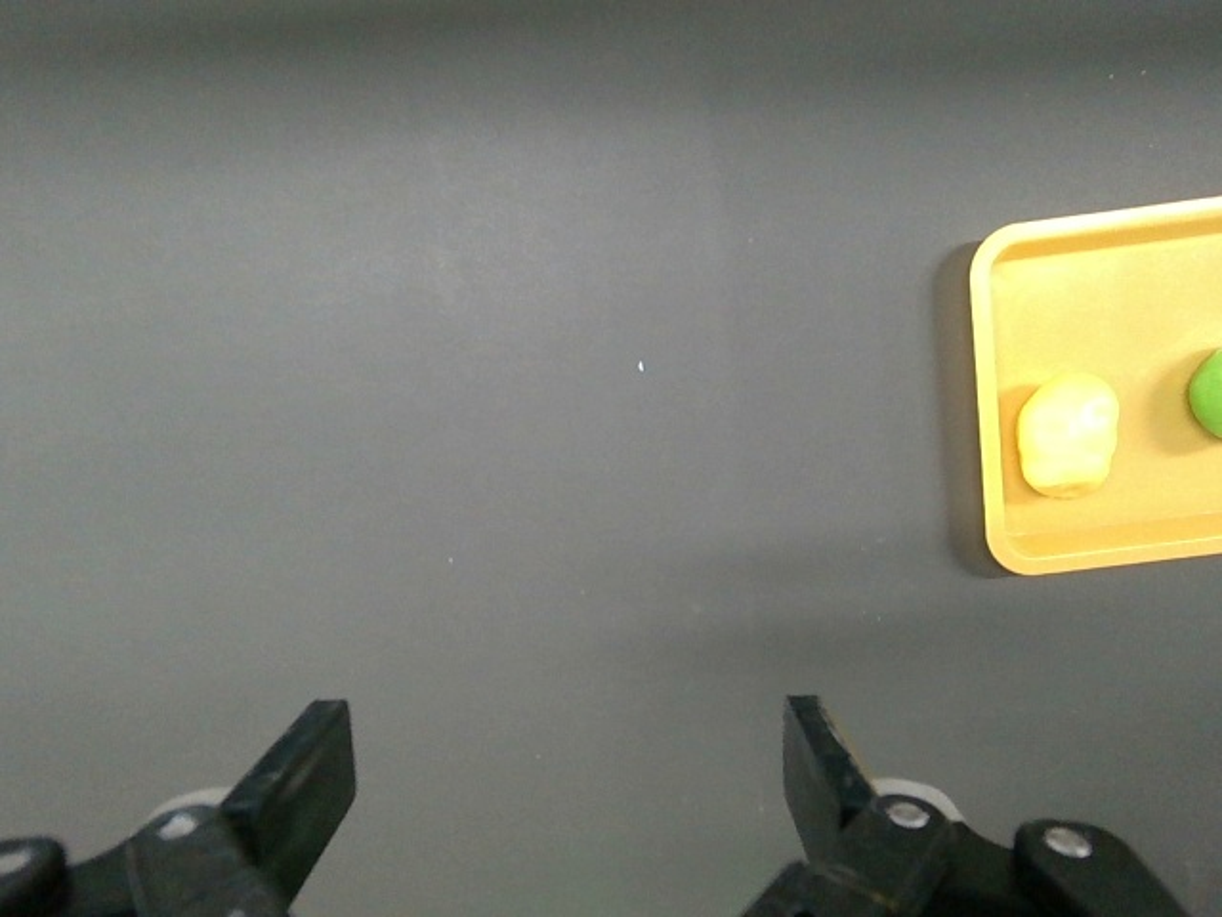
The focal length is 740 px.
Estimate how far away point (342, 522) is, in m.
0.602
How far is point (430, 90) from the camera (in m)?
0.555
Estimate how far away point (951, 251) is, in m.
0.563
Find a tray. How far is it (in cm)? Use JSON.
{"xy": [993, 383], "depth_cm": 54.8}
